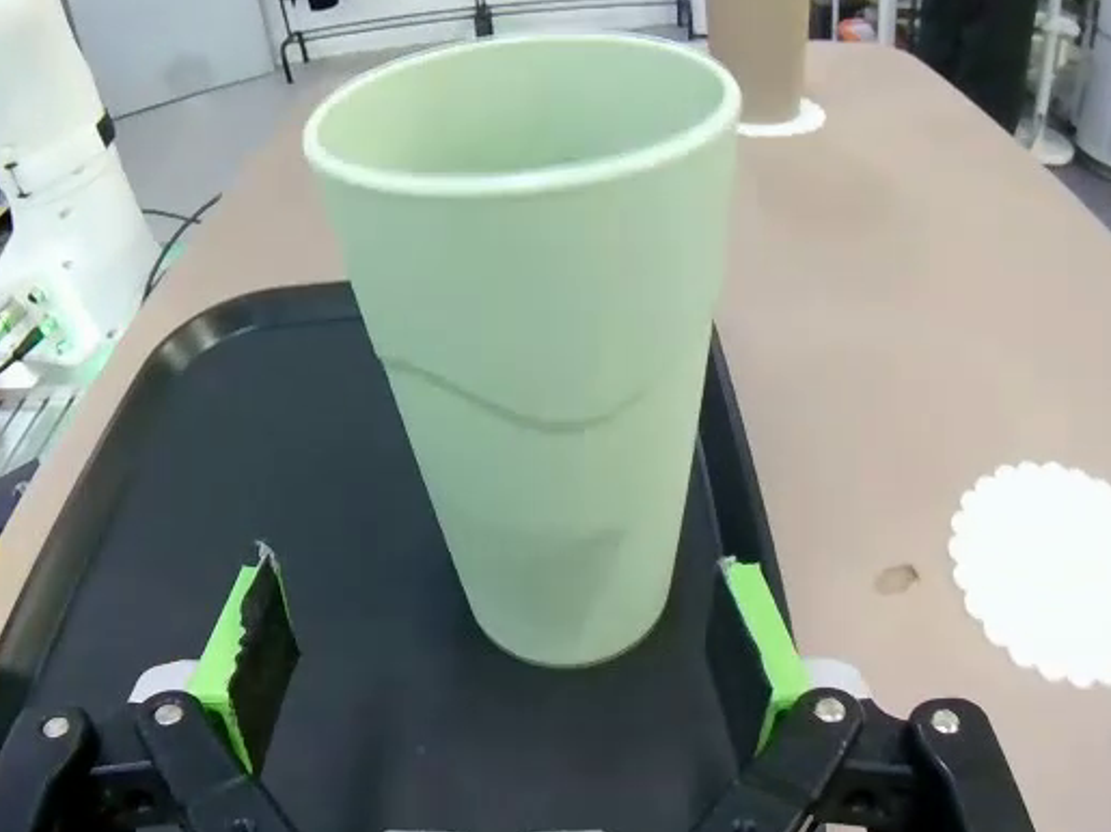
distance from the cup at (x=536, y=348) to the bare coaster at (x=1064, y=567) is roughly 0.217m
The z-distance from the camera to the cup is 0.137m.
The cup is roughly 0.072m across.
Seen from the camera, the bare coaster lies at a depth of 0.213m.
